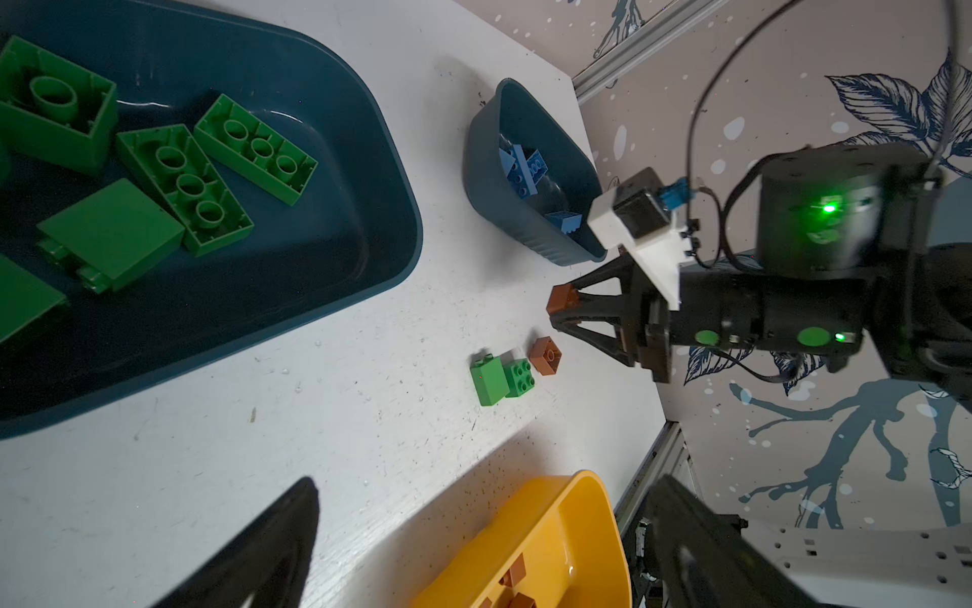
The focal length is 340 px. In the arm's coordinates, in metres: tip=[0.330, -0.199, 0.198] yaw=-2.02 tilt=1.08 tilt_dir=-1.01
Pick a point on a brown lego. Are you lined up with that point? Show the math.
Brown lego: at (544, 353)
Going straight down, the gripper lands at: (274, 465)
Gap right in the picture: about 0.269 m
Gap up in the picture: about 0.104 m
Picture right, in the arm's axes = (cos(yaw), sin(yaw)) = (cos(-2.02), sin(-2.02)) = (-0.434, -0.901)
Picture up, in the arm's axes = (-sin(yaw), cos(yaw)) = (0.901, -0.434)
Move = gap right * picture right + gap up * picture up = 0.269 * (-0.434, -0.901) + 0.104 * (0.901, -0.434) = (-0.023, -0.288) m
New position = tip + move = (0.330, -0.199) + (-0.023, -0.288) = (0.307, -0.487) m
Distance to move = sqrt((-0.023)^2 + (-0.288)^2) = 0.289 m
Lined up (within 0.02 m)? 0.289 >= 0.02, so no
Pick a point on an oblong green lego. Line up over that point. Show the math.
Oblong green lego: at (163, 157)
Going straight down, the gripper lands at: (274, 465)
Gap right in the picture: about -0.094 m
Gap up in the picture: about 0.153 m
Picture right, in the arm's axes = (cos(yaw), sin(yaw)) = (cos(-2.02), sin(-2.02)) = (-0.434, -0.901)
Picture up, in the arm's axes = (-sin(yaw), cos(yaw)) = (0.901, -0.434)
Move = gap right * picture right + gap up * picture up = -0.094 * (-0.434, -0.901) + 0.153 * (0.901, -0.434) = (0.179, 0.018) m
New position = tip + move = (0.330, -0.199) + (0.179, 0.018) = (0.509, -0.181) m
Distance to move = sqrt(0.179^2 + 0.018^2) = 0.180 m
Lined up already (within 0.02 m)? 0.180 >= 0.02, so no
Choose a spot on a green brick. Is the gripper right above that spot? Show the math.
Green brick: at (238, 140)
Going straight down, the gripper lands at: (274, 465)
Gap right in the picture: about -0.064 m
Gap up in the picture: about 0.180 m
Picture right, in the arm's axes = (cos(yaw), sin(yaw)) = (cos(-2.02), sin(-2.02)) = (-0.434, -0.901)
Picture up, in the arm's axes = (-sin(yaw), cos(yaw)) = (0.901, -0.434)
Move = gap right * picture right + gap up * picture up = -0.064 * (-0.434, -0.901) + 0.180 * (0.901, -0.434) = (0.190, -0.020) m
New position = tip + move = (0.330, -0.199) + (0.190, -0.020) = (0.520, -0.219) m
Distance to move = sqrt(0.190^2 + (-0.020)^2) = 0.191 m
Lined up (within 0.02 m)? 0.191 >= 0.02, so no
